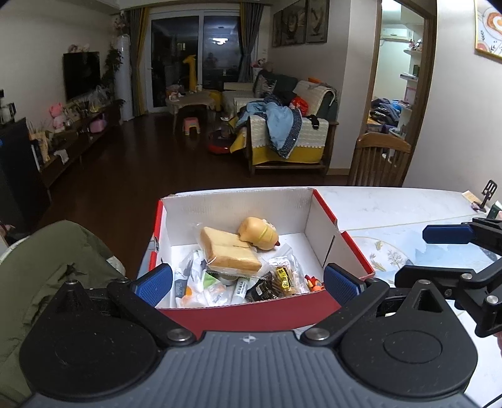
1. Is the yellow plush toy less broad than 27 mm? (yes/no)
No
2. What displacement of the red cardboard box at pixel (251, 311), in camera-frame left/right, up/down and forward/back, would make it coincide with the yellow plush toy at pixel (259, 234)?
Right: 15 mm, up: 69 mm, forward: 162 mm
